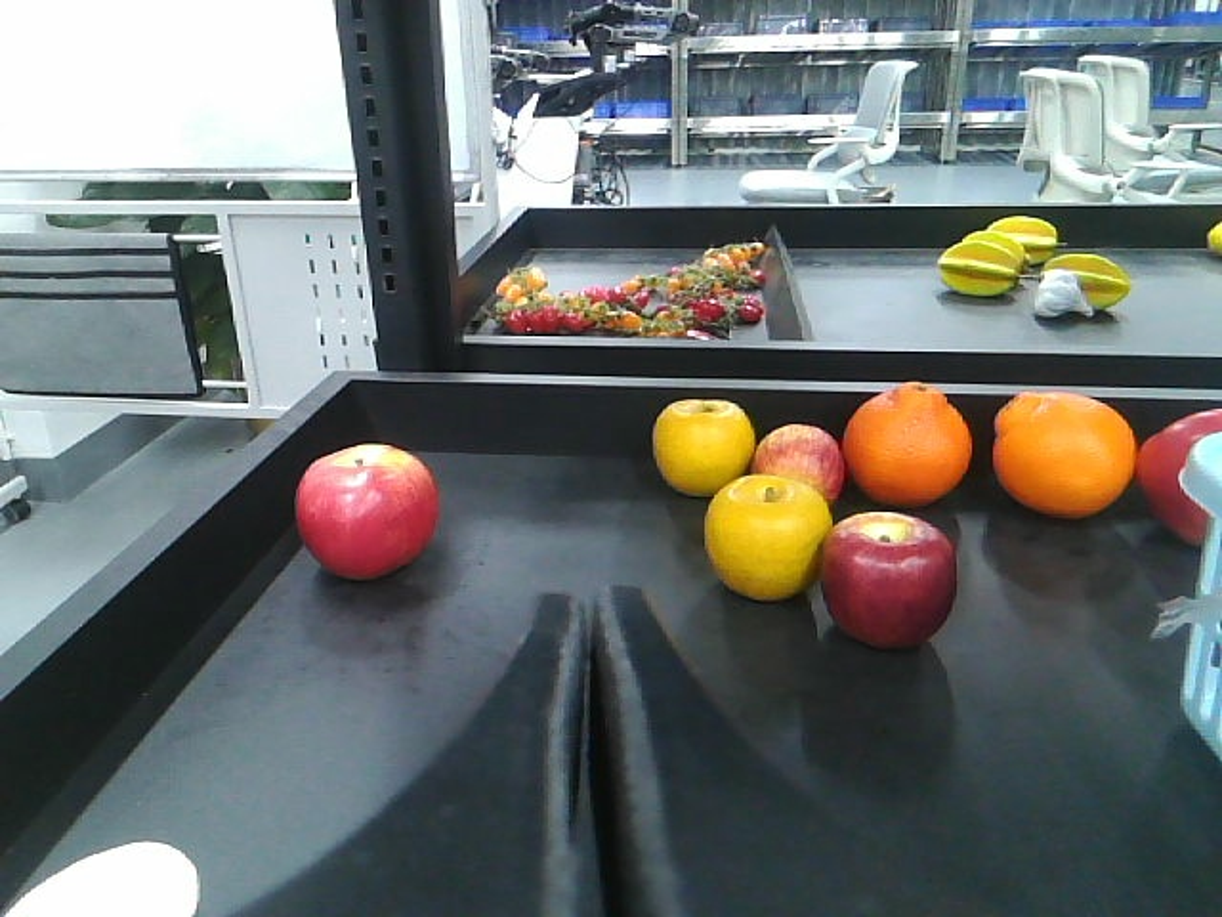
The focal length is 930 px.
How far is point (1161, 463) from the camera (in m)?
0.672
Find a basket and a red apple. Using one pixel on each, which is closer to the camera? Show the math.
Basket: pixel (1203, 469), depth ~ 45.1 cm
Red apple: pixel (799, 449), depth ~ 71.0 cm
Comparison: 45.1 < 71.0
Closer: basket
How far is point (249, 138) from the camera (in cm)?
170.1
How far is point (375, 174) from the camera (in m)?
0.813
